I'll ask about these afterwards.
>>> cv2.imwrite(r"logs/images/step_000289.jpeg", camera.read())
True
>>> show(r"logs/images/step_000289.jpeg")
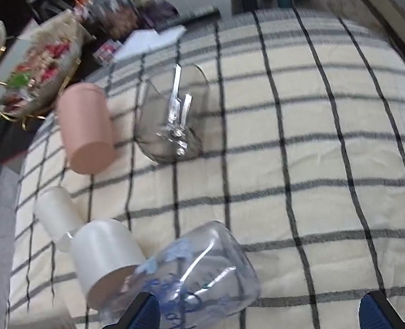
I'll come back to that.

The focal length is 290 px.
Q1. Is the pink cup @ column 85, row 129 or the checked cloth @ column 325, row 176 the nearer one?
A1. checked cloth

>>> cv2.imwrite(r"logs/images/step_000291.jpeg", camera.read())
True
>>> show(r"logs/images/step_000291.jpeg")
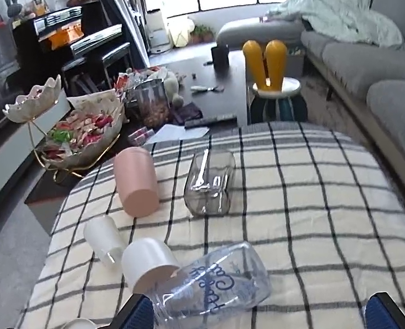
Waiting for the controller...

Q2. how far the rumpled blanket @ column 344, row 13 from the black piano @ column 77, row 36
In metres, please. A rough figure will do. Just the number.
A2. 2.19

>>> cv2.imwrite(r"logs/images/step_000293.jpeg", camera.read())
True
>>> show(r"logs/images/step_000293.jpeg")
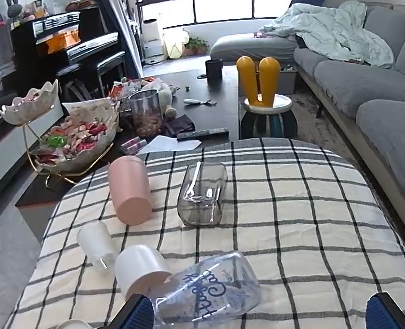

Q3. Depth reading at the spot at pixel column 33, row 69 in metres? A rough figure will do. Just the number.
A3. 2.14

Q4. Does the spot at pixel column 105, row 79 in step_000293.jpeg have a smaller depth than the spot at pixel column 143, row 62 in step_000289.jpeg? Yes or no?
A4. no

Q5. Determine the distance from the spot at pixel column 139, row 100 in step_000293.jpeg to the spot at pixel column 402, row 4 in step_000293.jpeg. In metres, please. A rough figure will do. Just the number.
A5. 2.41

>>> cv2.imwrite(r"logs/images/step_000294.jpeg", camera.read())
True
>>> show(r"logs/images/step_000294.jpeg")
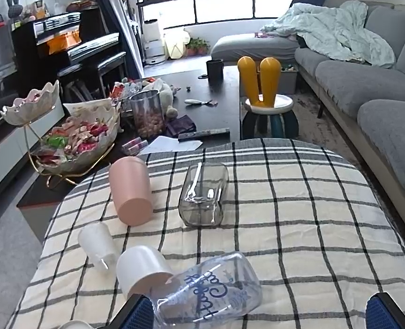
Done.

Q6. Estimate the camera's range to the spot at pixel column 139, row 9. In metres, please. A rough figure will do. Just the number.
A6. 4.37

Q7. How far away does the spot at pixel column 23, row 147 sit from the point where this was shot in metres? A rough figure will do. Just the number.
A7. 1.79

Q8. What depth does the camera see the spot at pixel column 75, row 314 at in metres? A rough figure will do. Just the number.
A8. 0.32

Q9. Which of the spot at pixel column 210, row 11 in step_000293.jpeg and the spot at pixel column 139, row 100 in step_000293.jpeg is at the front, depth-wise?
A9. spot at pixel column 139, row 100 in step_000293.jpeg

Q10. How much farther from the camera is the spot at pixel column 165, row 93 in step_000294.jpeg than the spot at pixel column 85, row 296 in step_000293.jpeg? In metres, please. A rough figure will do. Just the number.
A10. 0.76

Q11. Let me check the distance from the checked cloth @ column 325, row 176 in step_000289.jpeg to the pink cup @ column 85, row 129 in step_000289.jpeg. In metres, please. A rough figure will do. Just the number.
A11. 0.26

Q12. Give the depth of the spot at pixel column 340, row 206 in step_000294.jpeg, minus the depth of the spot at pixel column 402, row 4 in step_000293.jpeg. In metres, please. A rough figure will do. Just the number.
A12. -1.39

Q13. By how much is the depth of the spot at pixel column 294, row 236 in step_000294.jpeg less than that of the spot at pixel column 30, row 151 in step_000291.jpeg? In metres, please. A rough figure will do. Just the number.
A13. 1.43

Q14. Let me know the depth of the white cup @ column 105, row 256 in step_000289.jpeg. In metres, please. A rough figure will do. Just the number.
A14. 0.22

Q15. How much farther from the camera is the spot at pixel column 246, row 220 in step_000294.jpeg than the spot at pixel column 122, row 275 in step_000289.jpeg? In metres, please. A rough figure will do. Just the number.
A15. 0.21

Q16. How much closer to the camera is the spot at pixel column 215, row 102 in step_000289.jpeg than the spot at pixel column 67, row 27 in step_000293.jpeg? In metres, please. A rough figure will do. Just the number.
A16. 2.27

